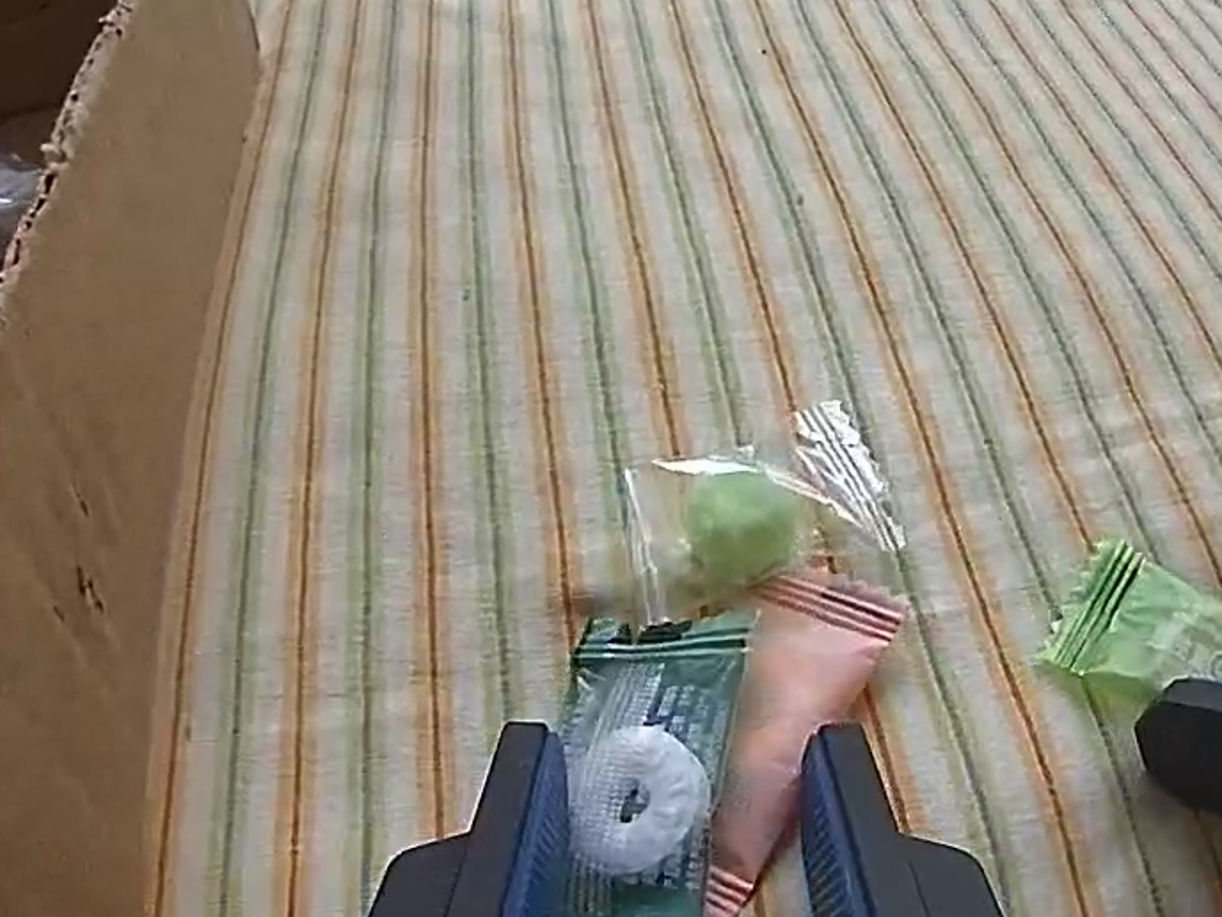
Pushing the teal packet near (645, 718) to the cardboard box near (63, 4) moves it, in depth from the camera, farther
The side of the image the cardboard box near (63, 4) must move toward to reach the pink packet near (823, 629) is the right.
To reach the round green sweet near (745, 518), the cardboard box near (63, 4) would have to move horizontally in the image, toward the right.
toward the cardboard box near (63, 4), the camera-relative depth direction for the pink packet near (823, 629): farther
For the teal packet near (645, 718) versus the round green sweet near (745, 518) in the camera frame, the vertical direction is down.
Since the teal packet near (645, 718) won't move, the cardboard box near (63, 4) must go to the right in the image to meet it.
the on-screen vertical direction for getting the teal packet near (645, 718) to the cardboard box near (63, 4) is up
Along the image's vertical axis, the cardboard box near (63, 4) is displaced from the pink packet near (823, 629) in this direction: up.
